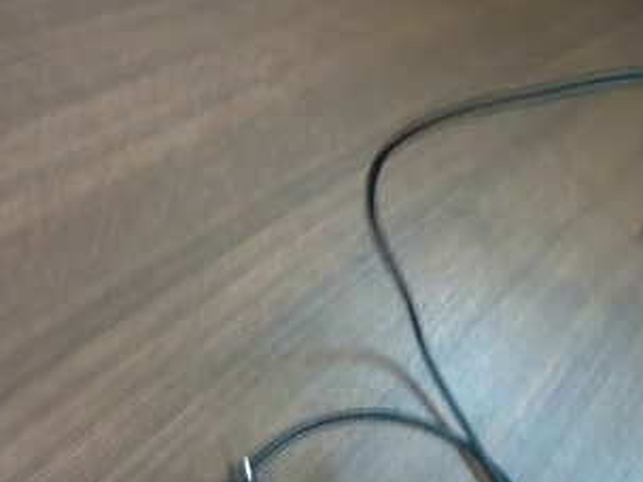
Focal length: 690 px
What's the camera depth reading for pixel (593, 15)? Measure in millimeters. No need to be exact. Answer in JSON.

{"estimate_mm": 558}

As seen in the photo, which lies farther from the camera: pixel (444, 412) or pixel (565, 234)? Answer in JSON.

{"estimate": "pixel (565, 234)"}

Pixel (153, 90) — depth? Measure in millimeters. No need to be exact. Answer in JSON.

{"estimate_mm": 349}

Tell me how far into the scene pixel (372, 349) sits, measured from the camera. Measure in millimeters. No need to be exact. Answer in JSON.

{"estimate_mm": 311}

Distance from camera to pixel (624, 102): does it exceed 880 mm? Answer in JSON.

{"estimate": false}

